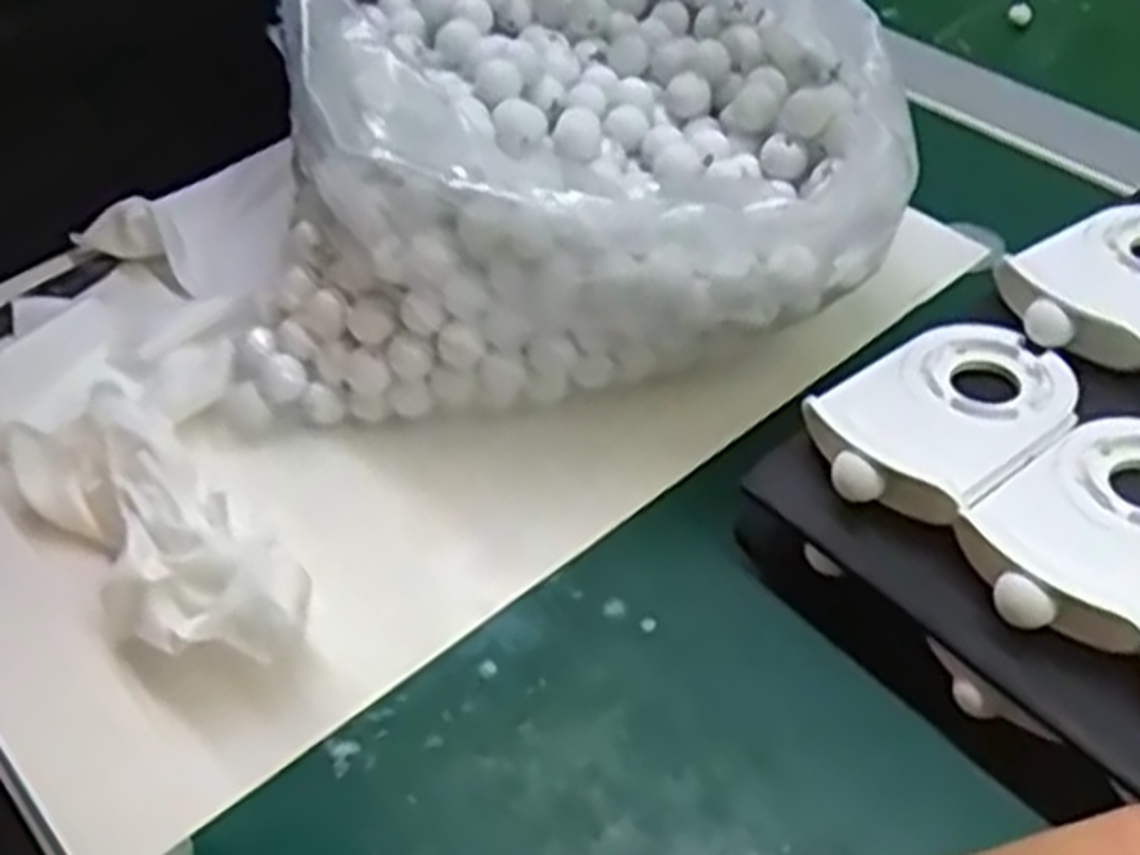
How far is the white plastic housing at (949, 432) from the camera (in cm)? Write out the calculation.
Edge pixels: (835, 491), (1067, 362)
Physical size ≈ 7.9 cm
Size in pixels = √((1067 − 835)² + (491 − 362)²) = 265 px
Focal length ≈ 1270 px
Distance = focal length × physical size ÷ size in pixels = 1270 × 7.9 ÷ 265 = 37.9 cm
